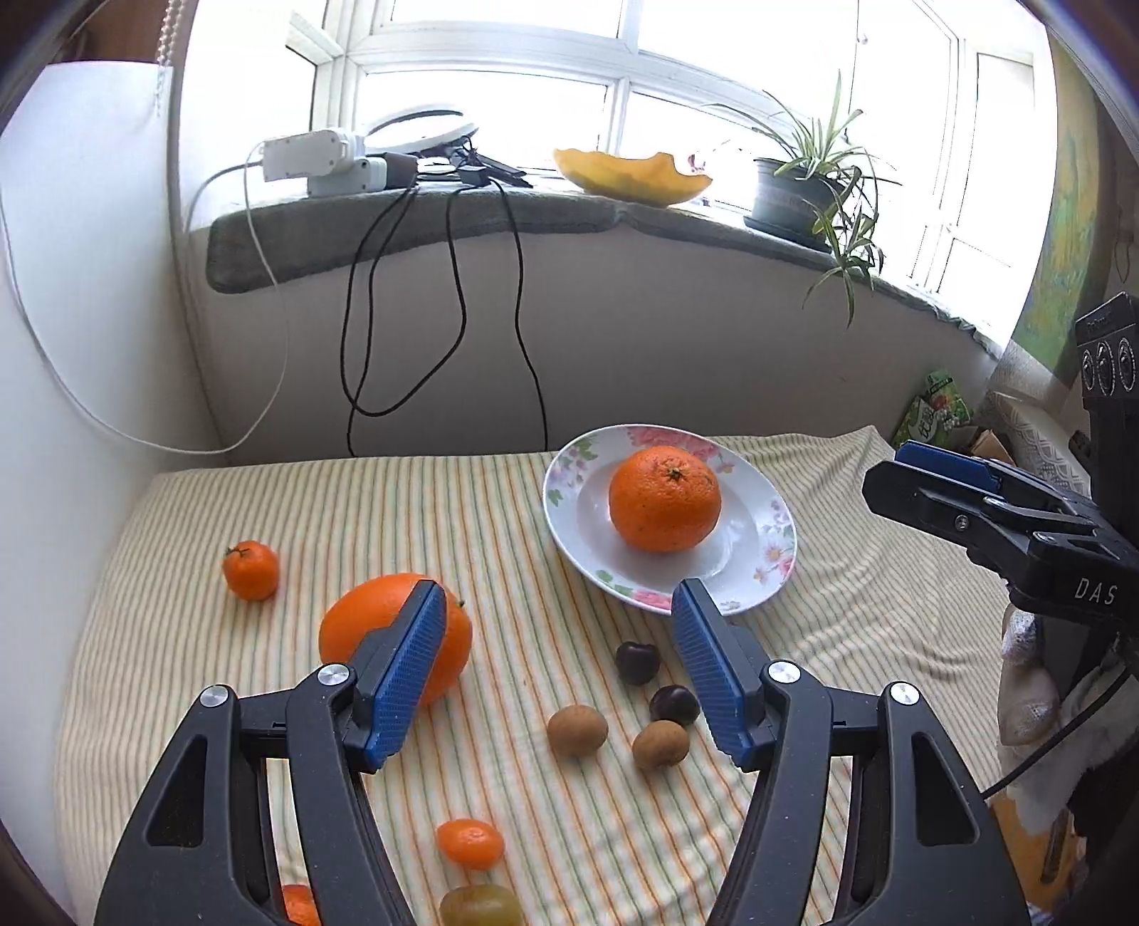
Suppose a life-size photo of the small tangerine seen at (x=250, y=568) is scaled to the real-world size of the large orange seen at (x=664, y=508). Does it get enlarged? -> yes
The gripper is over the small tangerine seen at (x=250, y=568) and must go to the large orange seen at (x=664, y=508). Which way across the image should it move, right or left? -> right
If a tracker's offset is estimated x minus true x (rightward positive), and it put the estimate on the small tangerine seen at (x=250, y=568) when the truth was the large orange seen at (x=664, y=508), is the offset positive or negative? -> negative
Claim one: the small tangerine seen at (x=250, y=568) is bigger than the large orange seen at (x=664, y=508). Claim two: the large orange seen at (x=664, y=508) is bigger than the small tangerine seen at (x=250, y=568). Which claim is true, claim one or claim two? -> claim two
